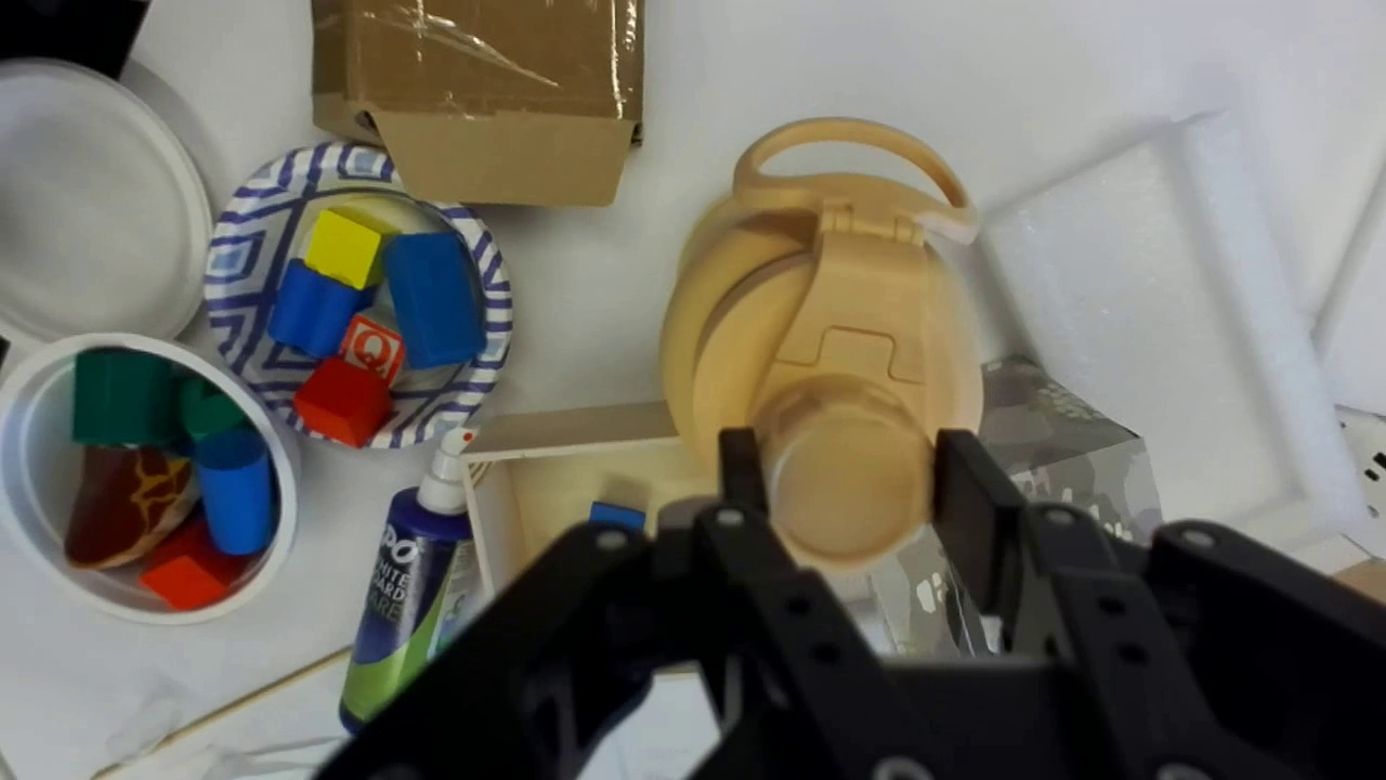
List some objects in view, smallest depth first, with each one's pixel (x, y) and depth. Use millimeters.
- gray camouflage box: [1054, 445]; 303 mm
- brown cardboard box: [528, 102]; 334 mm
- blue block: [233, 468]; 361 mm
- green block: [122, 398]; 367 mm
- blue block: [436, 308]; 373 mm
- yellow block: [345, 246]; 373 mm
- red block: [341, 401]; 375 mm
- blue block: [312, 312]; 379 mm
- green block: [205, 411]; 380 mm
- patterned paper plate: [267, 221]; 381 mm
- white foam sheet: [1148, 280]; 382 mm
- red block: [186, 570]; 383 mm
- red block: [373, 341]; 389 mm
- white bowl: [40, 464]; 400 mm
- whiteboard cleaner spray bottle: [425, 586]; 412 mm

